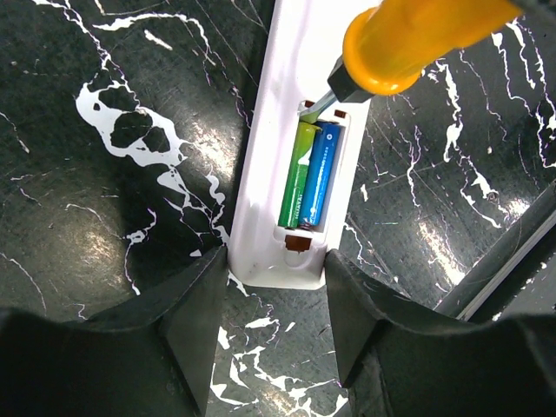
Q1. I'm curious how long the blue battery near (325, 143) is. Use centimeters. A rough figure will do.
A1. 4 centimeters

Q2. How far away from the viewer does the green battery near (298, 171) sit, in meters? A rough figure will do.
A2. 0.13 meters

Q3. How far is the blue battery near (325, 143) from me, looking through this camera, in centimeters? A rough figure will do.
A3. 14 centimeters

